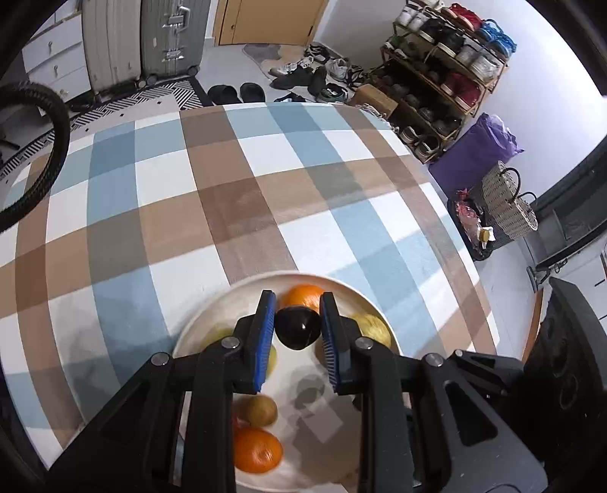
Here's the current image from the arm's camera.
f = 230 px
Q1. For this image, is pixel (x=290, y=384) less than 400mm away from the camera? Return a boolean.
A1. True

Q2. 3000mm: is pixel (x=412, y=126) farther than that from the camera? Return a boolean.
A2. False

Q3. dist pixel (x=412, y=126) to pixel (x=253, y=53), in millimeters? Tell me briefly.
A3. A straight line from pixel (x=412, y=126) to pixel (x=253, y=53) would be 1251mm long.

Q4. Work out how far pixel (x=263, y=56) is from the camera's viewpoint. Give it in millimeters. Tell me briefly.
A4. The camera sees pixel (x=263, y=56) at a depth of 1330mm.

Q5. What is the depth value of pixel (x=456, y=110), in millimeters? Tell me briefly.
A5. Relative to the camera, pixel (x=456, y=110) sits at a depth of 993mm.

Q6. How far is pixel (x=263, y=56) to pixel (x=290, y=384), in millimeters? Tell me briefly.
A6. The vector from pixel (x=263, y=56) to pixel (x=290, y=384) has a length of 1885mm.

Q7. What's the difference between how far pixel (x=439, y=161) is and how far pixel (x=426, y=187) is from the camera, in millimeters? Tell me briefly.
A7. How much farther pixel (x=439, y=161) is than pixel (x=426, y=187) from the camera: 789mm.

